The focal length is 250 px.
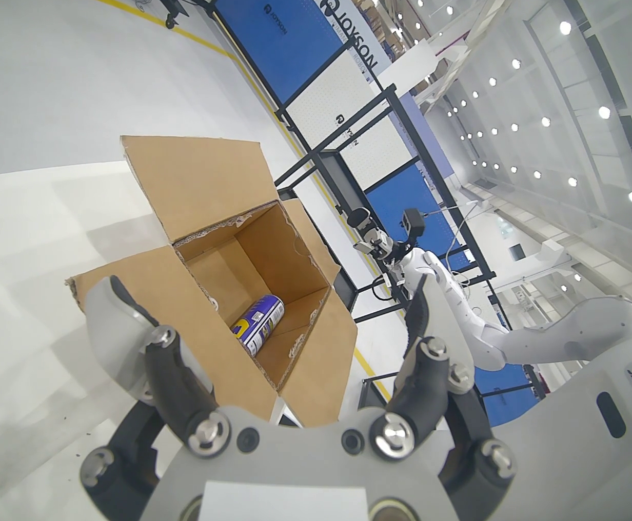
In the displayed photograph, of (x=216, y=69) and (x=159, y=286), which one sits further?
(x=216, y=69)

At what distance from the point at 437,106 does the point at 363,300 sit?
500.5 centimetres

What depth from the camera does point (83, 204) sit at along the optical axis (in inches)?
13.72

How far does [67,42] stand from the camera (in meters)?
1.102

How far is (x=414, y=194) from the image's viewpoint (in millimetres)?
2936

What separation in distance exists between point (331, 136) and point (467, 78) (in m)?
5.957

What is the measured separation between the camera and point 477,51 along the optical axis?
4.382 metres

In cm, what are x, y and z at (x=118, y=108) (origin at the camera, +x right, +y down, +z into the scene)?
(-106.5, -82.8, 122.5)

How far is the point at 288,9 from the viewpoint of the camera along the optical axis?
2.570m

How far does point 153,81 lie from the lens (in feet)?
5.037

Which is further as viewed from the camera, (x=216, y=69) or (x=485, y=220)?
(x=485, y=220)

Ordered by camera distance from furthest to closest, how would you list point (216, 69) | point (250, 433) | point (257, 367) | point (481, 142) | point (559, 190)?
point (481, 142), point (559, 190), point (216, 69), point (257, 367), point (250, 433)

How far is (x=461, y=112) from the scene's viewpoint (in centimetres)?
520.2

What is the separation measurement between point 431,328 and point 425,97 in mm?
5876

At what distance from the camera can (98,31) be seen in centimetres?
130.3

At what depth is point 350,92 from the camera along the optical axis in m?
2.711

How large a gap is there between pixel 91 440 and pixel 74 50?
1.906 metres

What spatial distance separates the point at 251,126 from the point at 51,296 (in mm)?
2542

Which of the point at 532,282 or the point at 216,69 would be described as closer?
the point at 216,69

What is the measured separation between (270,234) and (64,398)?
0.432 m

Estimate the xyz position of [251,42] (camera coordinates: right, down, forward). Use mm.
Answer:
(-762, -2589, 2809)

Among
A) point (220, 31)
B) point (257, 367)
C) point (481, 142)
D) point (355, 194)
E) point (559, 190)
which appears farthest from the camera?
point (481, 142)

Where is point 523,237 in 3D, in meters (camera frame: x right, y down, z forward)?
(4.128, -0.466, 4.935)
